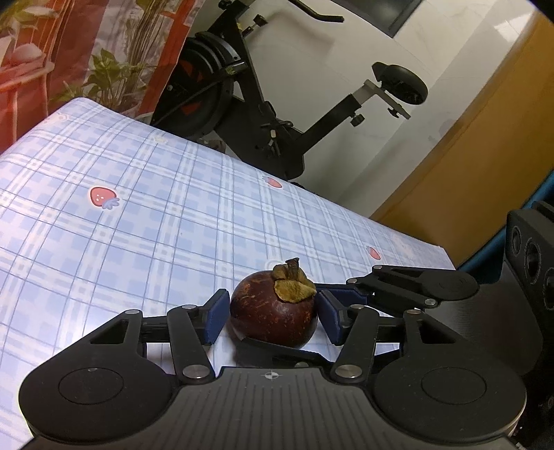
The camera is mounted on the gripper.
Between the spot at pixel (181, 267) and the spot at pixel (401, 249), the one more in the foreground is the spot at pixel (181, 267).
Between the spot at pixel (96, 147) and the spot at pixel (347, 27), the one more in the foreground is the spot at pixel (96, 147).
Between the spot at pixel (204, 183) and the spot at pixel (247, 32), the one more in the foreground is the spot at pixel (204, 183).
